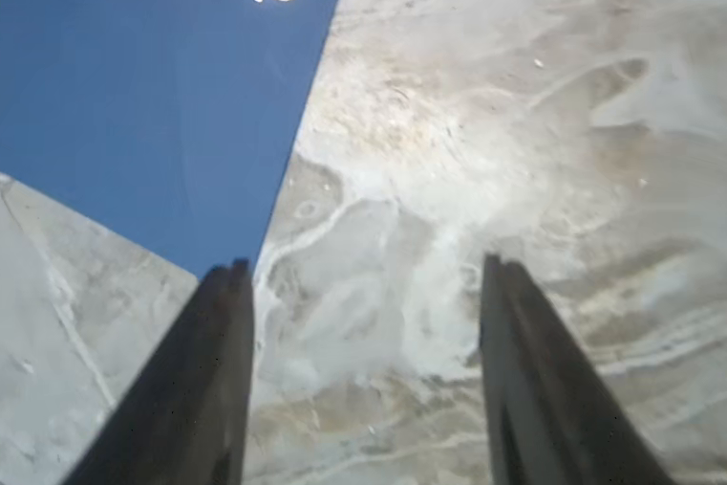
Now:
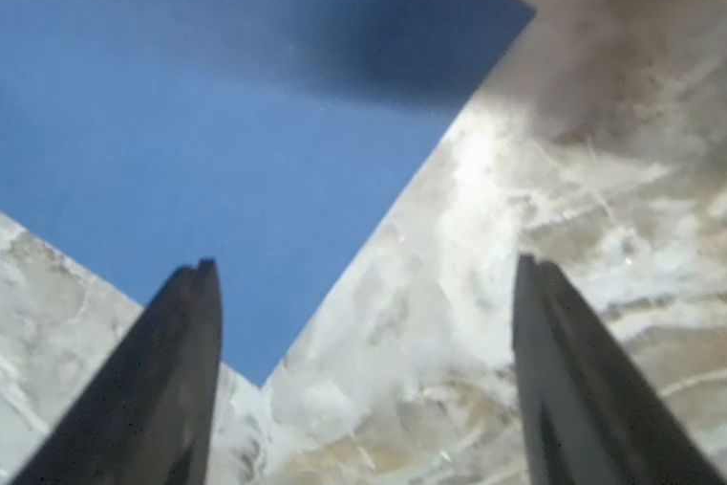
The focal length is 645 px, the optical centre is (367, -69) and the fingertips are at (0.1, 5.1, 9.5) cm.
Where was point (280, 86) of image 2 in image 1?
[337, 160]
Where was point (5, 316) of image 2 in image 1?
[81, 253]
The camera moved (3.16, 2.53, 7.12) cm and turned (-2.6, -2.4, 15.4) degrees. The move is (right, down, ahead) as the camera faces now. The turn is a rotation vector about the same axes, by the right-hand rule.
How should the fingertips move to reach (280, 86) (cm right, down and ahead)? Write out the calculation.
Same point in image 1: (337, 160)
Lens distortion: small
With the camera's turn undone = (337, 160) rotated by (2.6, 2.4, -15.4) degrees = (421, 124)
Disparity in x = 421 - 280 = 141 px
Pixels from centre = 421 - 367 = 54 px
Depth = (focal length * move right - pixels from centre * move ahead) / disparity = (645 * 3.16 - 54 * 7.12) / 141 = (2038.2 - 384.48) / 141 = 1653.72 / 141 = 11.7 cm
Right of the camera: about -1.6 cm
Down from the camera: about 2.6 cm
From the fingertips = (right, down, depth) - fingertips = (-1.6, 2.6, 11.7) - (0.1, 5.1, 9.5) = (-1.7, -2.5, 2.2) cm
Between the fingers? no
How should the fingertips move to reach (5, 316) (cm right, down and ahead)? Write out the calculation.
Same point in image 1: (81, 253)
Lens distortion: small
With the camera's turn undone = (81, 253) rotated by (2.6, 2.4, -15.4) degrees = (206, 271)
Disparity in x = 206 - 5 = 201 px
Pixels from centre = 206 - 367 = -161 px
Depth = (focal length * move right - pixels from centre * move ahead) / disparity = (645 * 3.16 - (-161) * 7.12) / 201 = (2038.2 - (-1146.32)) / 201 = 3184.52 / 201 = 15.8 cm
Right of the camera: about -8.9 cm
Down from the camera: about 8.8 cm
From the fingertips = (right, down, depth) - fingertips = (-8.9, 8.8, 15.8) - (0.1, 5.1, 9.5) = (-9.0, 3.7, 6.3) cm
Between the fingers? no
